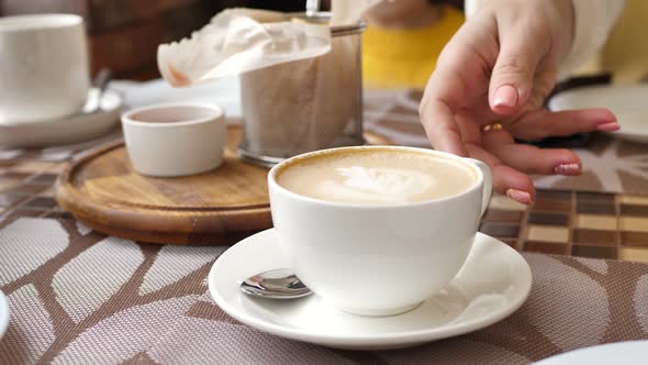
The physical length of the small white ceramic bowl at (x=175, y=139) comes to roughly 7 cm.
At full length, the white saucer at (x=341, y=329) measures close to 16 cm.
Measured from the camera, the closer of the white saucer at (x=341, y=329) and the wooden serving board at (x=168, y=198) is the white saucer.
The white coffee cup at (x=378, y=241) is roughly 9 cm across.
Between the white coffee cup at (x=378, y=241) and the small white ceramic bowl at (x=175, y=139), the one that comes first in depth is the white coffee cup.
